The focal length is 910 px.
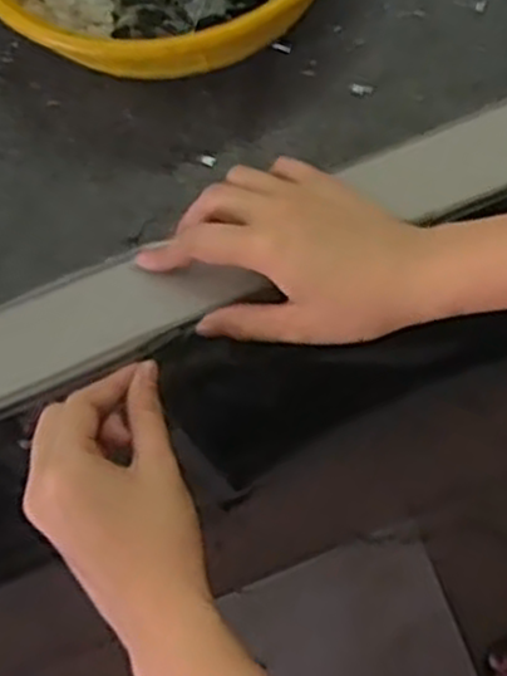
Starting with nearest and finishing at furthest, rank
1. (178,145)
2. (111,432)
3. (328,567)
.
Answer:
1. (111,432)
2. (178,145)
3. (328,567)

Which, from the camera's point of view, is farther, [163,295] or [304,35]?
[304,35]

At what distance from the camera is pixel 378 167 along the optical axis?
0.52m

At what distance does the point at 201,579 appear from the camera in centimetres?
43.2

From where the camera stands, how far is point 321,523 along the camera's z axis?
1.37 meters

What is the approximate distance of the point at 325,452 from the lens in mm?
1357

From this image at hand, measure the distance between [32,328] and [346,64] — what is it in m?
0.24

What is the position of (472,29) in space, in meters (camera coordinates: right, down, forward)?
(0.138, -0.194, 0.552)

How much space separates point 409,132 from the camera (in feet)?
1.76

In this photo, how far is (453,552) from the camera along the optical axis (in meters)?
1.32

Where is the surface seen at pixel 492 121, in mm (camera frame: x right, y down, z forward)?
(138, -125, 509)

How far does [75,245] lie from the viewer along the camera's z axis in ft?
1.75

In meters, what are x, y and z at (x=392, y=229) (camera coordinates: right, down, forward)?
(0.072, -0.056, 0.466)

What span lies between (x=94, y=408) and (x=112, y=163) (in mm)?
160

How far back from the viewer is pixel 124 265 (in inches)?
19.69

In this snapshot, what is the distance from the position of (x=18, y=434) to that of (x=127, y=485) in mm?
93

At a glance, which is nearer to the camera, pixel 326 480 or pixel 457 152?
pixel 457 152

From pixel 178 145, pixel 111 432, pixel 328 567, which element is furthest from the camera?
pixel 328 567

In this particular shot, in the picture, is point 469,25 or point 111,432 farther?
point 469,25

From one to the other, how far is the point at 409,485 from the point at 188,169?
2.986 ft

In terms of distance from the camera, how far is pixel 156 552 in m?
0.44

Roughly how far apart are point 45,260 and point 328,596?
0.91 m

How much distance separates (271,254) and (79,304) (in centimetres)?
11.6
